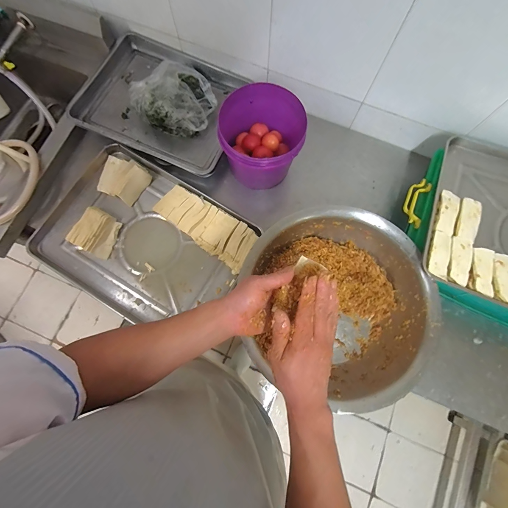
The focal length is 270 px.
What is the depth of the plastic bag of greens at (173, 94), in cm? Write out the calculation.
Edges: (130, 101), (217, 101)
Actual size ≈ 26.3 cm
Size in the image = 217 - 130 = 87 px
Depth = focal length * actual size / size in the image = 270 * 26.3 / 87 = 81.6 cm
